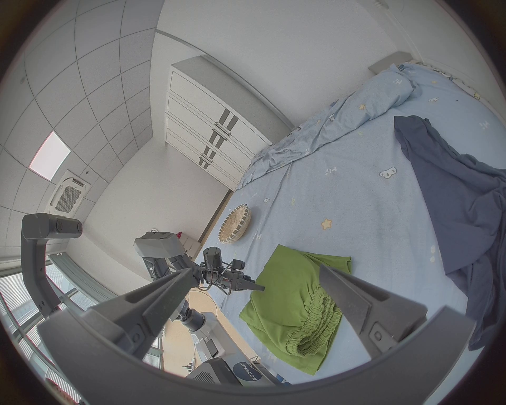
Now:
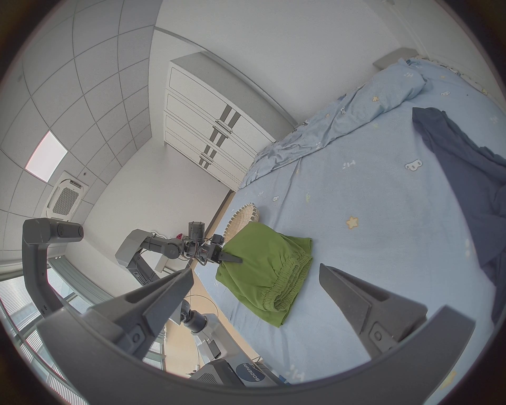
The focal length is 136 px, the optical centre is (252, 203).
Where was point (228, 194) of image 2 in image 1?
[227, 194]
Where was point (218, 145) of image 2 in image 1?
[217, 147]
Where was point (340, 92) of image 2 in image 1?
[335, 96]
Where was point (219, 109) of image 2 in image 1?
[218, 112]
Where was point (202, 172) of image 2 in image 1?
[201, 172]
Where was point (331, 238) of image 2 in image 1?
[308, 237]
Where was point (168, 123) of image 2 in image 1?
[169, 124]
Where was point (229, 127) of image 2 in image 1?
[227, 130]
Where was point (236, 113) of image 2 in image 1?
[234, 117]
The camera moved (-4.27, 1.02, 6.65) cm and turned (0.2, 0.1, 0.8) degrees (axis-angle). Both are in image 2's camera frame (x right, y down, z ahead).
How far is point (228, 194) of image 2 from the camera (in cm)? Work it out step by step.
Match in image 1: (227, 194)
Lens distortion: small
With the camera's turn undone = (227, 194) rotated by (-0.2, -0.1, -0.8) degrees = (227, 195)
Parallax in x = 227 - 228 = -1 px, too small to triangulate
Depth ≈ 413.9 cm
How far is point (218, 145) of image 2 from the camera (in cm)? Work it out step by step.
Match in image 1: (217, 147)
Lens distortion: small
With the camera's turn undone = (217, 147) rotated by (-0.2, -0.1, -0.8) degrees = (216, 148)
Parallax in y = 148 - 145 = 3 px, too small to triangulate
Depth ≈ 183.4 cm
